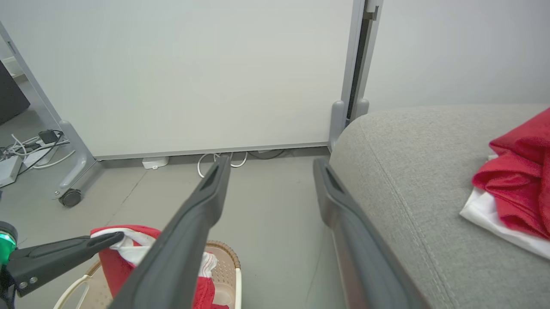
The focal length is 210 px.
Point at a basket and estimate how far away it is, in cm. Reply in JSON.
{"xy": [96, 298], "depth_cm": 37.7}
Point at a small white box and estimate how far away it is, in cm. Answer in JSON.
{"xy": [153, 163], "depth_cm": 84.5}
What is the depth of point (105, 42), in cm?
56.6
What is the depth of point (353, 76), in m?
0.648
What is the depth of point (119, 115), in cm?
70.5
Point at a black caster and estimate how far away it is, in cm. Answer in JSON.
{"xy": [71, 198], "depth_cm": 70.3}
